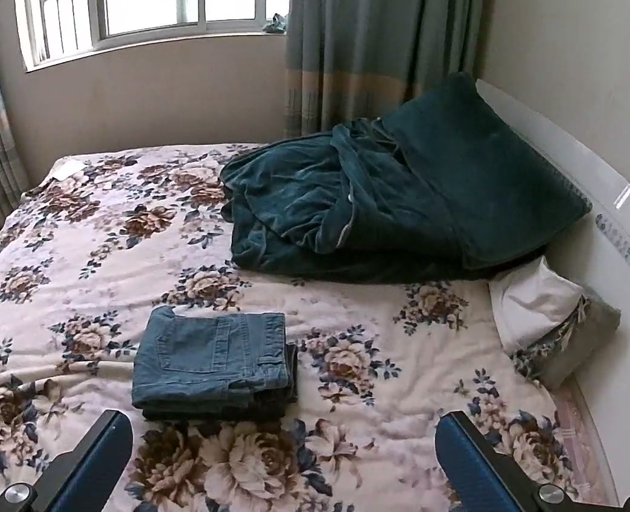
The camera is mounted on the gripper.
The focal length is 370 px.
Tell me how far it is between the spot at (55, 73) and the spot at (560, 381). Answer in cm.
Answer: Close to 239.1 cm.
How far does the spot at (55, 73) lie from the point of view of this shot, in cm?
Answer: Estimated at 139.4 cm.
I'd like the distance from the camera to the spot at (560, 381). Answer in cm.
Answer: The depth is 76.2 cm.
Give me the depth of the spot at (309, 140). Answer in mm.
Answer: Roughly 1251 mm.
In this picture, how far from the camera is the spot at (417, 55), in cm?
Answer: I'd estimate 149.5 cm.
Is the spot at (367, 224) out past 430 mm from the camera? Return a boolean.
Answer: True
